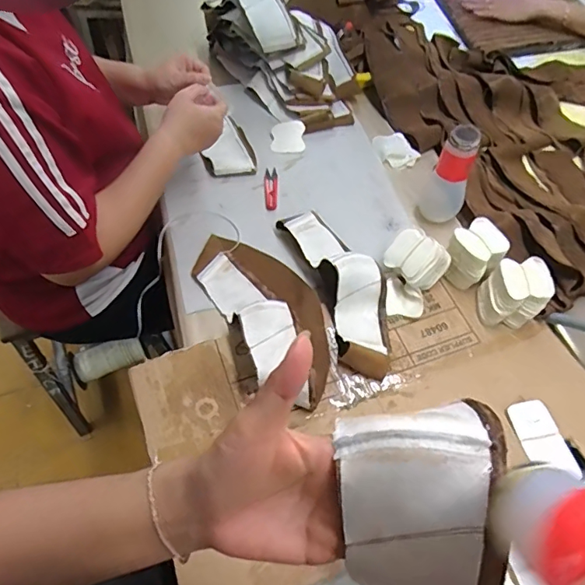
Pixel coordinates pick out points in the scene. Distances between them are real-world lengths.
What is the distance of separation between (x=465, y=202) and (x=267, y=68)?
46.2 centimetres

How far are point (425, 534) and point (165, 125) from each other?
2.132ft

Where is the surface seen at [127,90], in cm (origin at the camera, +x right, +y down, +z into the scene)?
(-28.0, -34.2, 81.5)

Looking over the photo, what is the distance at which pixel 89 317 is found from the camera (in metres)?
0.848

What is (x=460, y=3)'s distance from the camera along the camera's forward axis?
3.589ft

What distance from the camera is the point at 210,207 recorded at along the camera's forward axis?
0.840 metres

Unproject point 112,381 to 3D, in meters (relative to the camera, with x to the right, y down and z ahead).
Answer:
(-0.504, 0.250, 1.349)

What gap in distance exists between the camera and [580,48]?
3.466 feet

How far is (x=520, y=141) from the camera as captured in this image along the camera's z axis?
0.902 m

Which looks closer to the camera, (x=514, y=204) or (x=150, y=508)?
(x=150, y=508)

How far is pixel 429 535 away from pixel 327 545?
5.8 centimetres

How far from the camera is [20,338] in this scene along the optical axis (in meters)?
0.972

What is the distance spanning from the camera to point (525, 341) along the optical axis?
27.55 inches

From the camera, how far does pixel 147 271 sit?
871mm

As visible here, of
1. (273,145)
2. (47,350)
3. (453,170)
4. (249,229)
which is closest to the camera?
(453,170)

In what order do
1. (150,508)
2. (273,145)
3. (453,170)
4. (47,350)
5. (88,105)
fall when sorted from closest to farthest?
(150,508), (88,105), (453,170), (273,145), (47,350)

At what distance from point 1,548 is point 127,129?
23.60 inches

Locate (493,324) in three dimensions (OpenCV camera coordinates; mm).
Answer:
(297, 47, 712)

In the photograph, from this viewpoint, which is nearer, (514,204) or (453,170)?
(453,170)

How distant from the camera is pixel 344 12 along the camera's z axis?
105.8 centimetres

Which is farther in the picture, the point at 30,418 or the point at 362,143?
the point at 30,418

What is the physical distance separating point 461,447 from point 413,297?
0.507 metres

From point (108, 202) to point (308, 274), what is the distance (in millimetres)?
312
